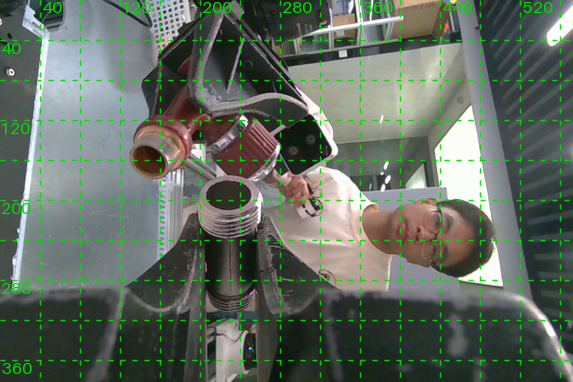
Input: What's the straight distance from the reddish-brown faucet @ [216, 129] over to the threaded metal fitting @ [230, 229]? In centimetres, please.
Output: about 10.6 centimetres
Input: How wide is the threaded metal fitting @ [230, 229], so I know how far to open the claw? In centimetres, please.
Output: about 2.0 centimetres
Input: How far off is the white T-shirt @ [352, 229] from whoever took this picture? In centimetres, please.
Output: about 99.9 centimetres
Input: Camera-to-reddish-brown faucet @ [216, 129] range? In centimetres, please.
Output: about 21.0 centimetres
